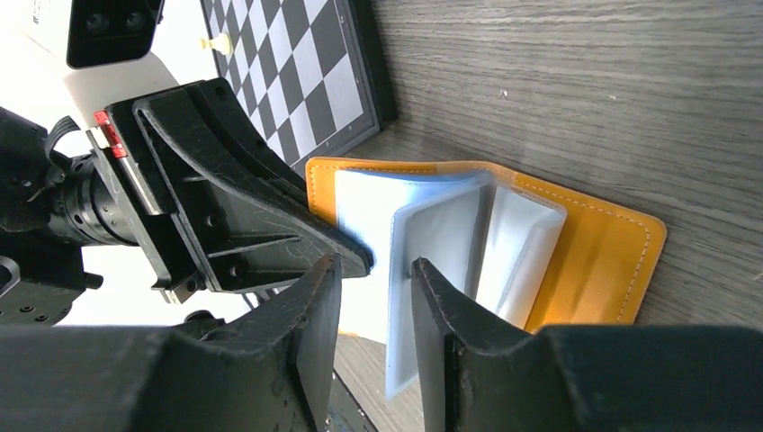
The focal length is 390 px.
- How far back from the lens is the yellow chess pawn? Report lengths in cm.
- 40.8 centimetres
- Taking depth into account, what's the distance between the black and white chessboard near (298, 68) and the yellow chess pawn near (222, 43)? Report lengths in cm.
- 18.5 centimetres
